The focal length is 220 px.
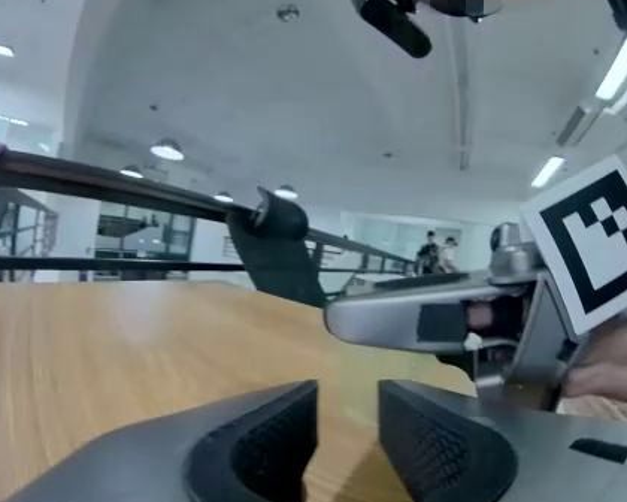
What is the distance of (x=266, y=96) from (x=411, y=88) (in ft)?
7.68

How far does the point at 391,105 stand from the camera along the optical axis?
130.27 inches

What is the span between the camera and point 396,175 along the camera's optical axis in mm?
4939

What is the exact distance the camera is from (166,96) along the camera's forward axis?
3264mm

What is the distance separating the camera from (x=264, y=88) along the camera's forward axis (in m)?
3.31

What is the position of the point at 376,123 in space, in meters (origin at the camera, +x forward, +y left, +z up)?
(3.854, -1.128, 2.424)

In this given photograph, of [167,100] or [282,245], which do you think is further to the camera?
[167,100]

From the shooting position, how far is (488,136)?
322.4cm

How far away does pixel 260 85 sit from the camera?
3.25 metres

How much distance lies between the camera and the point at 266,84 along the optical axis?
10.505ft

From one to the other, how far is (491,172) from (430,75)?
3.03 meters

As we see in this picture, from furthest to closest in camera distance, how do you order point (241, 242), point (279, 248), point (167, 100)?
point (167, 100) → point (279, 248) → point (241, 242)

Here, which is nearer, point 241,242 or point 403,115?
point 241,242

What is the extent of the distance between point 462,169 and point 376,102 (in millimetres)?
2653

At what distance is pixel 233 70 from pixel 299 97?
113.9 centimetres

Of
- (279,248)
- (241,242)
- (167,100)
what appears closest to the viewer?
(241,242)

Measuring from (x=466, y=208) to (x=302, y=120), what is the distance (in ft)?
13.02

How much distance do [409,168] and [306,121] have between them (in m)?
2.53

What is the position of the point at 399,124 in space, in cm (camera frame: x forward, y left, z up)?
(374.2, -152.8, 238.7)

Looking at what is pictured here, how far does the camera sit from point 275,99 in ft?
11.73

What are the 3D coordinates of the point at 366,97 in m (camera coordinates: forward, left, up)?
(3.266, -0.794, 2.521)

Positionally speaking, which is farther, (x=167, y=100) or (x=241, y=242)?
(x=167, y=100)

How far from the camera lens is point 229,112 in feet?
12.95
